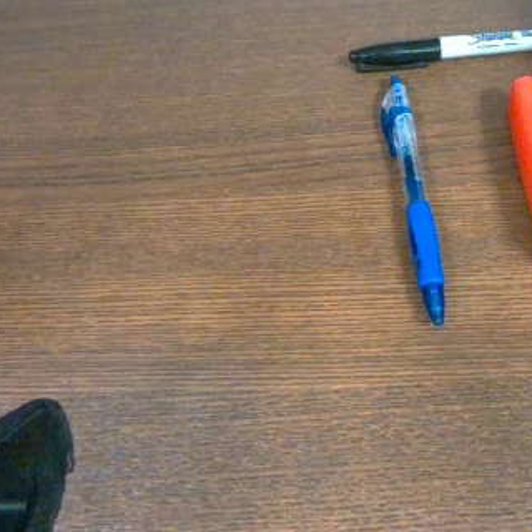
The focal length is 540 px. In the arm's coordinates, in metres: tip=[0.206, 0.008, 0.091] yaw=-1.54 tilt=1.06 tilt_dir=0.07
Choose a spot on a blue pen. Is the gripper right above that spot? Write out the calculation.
Blue pen: at (398, 118)
Spot straight below the gripper: (354, 511)
Offset right in the picture ~ 0.023 m
Offset up in the picture ~ 0.176 m
Picture right, in the arm's axes = (cos(yaw), sin(yaw)) = (cos(-1.54), sin(-1.54)) = (0.031, -1.000)
Picture up, in the arm's axes = (-sin(yaw), cos(yaw)) = (1.000, 0.031)
Move = offset right * picture right + offset up * picture up = 0.023 * (0.031, -1.000) + 0.176 * (1.000, 0.031) = (0.177, -0.018) m
New position = tip + move = (0.206, 0.008) + (0.177, -0.018) = (0.383, -0.010) m
Length of the move = sqrt(0.177**2 + (-0.018)**2) = 0.178 m
Lined up (within 0.02 m)? 0.178 >= 0.02, so no
